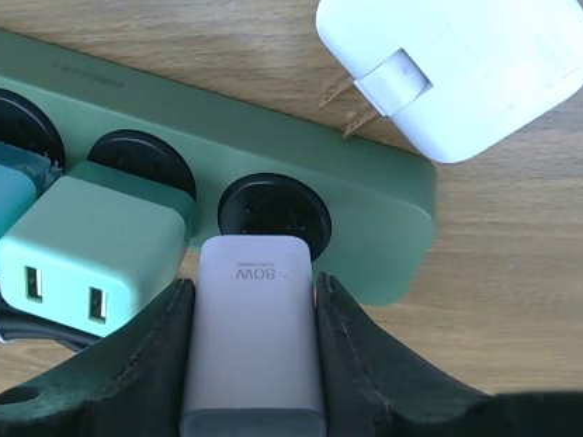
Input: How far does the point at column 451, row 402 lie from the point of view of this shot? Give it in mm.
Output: Seen from the camera, the point at column 451, row 402 lies at a depth of 70 millimetres.
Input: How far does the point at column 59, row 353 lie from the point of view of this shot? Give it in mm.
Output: Seen from the camera, the point at column 59, row 353 lies at a depth of 295 millimetres.
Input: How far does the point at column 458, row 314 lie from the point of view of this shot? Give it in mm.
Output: Seen from the camera, the point at column 458, row 314 lies at a depth of 224 millimetres.
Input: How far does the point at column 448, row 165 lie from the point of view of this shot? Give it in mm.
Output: Seen from the camera, the point at column 448, row 165 lies at a depth of 186 millimetres.
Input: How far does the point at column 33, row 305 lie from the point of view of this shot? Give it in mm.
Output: Seen from the camera, the point at column 33, row 305 lies at a depth of 148 millimetres.
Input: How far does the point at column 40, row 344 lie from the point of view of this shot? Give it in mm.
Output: Seen from the camera, the point at column 40, row 344 lies at a depth of 294 millimetres.
